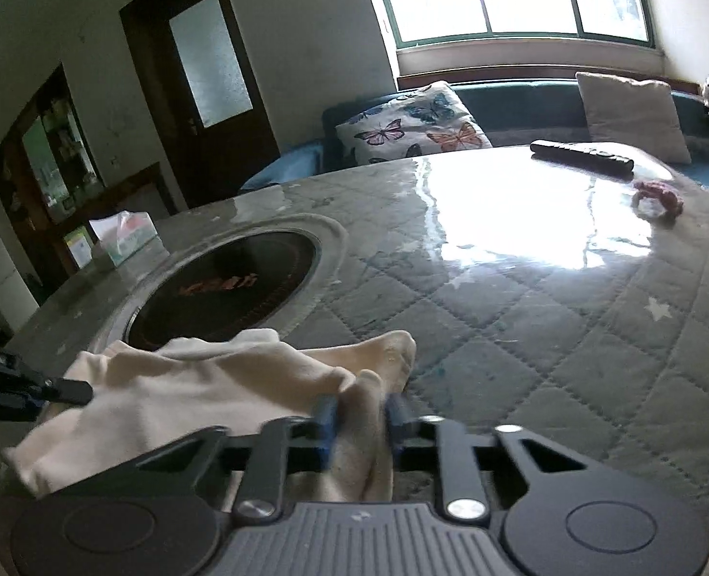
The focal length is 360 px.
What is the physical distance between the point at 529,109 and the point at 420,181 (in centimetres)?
149.9

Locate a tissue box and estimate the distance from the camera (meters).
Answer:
(127, 234), 0.573 meters

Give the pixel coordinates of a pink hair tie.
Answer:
(663, 197)

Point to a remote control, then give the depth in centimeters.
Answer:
(583, 157), 40.3 centimeters

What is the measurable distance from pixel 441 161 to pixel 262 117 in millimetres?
1816

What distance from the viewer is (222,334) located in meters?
0.280

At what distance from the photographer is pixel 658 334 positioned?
0.156 m

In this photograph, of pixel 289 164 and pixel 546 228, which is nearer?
pixel 546 228

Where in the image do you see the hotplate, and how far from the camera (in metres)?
[226, 288], 0.351 metres

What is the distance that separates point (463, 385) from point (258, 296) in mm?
206

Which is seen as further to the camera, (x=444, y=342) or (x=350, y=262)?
(x=350, y=262)

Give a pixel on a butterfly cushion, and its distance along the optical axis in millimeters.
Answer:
(414, 123), 1466 millimeters

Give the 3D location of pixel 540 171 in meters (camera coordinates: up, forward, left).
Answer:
(0.159, 0.411, -0.242)

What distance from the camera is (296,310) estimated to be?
277mm

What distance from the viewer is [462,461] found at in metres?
0.070

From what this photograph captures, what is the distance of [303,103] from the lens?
1876 mm

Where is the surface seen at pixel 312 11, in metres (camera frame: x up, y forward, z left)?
(1.537, 1.538, 0.236)

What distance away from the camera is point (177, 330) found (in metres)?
0.309

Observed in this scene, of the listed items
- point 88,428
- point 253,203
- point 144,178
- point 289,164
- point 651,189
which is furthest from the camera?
point 144,178

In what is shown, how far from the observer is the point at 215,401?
0.545ft

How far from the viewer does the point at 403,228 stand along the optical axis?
350mm

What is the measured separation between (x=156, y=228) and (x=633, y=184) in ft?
2.815
